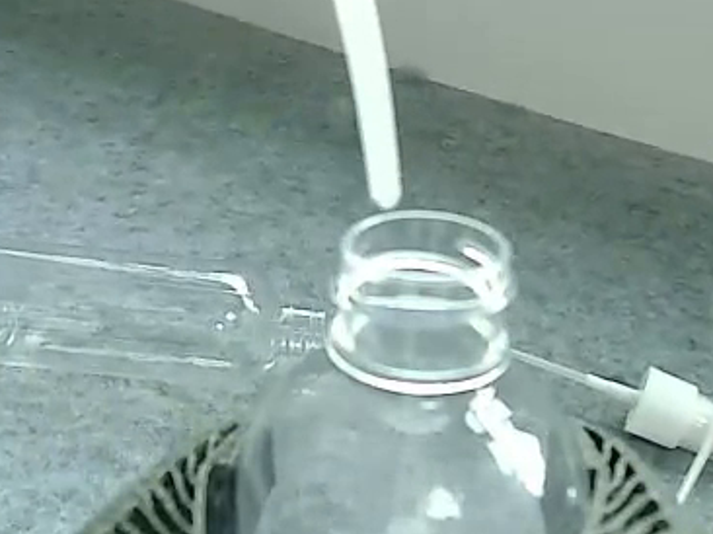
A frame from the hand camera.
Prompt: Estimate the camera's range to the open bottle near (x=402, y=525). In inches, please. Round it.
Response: 4in

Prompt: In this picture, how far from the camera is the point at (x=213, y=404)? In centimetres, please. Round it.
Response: 29cm

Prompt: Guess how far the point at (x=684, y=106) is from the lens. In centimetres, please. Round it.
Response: 44cm

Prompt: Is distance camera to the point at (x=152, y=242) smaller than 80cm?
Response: yes

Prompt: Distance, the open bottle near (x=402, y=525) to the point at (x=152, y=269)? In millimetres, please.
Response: 272mm

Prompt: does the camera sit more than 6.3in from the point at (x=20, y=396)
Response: yes

